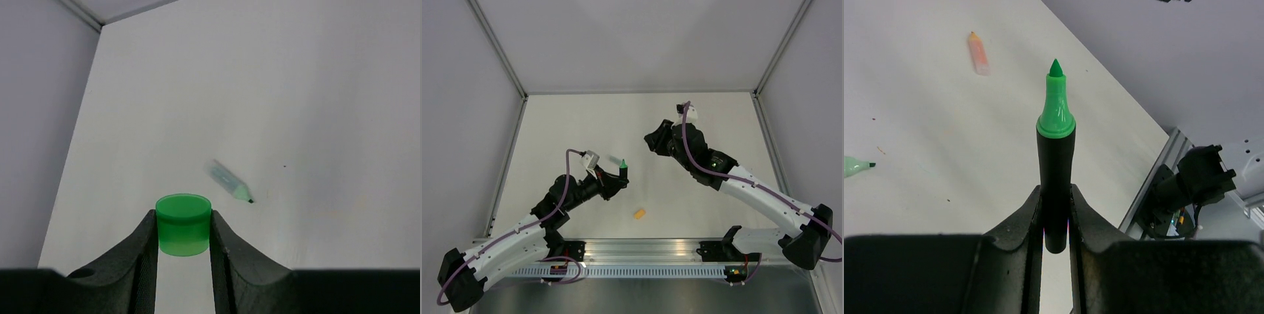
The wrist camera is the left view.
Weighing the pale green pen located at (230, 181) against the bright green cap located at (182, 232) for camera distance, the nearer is the bright green cap.
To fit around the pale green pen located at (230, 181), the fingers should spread 1.1 inches.
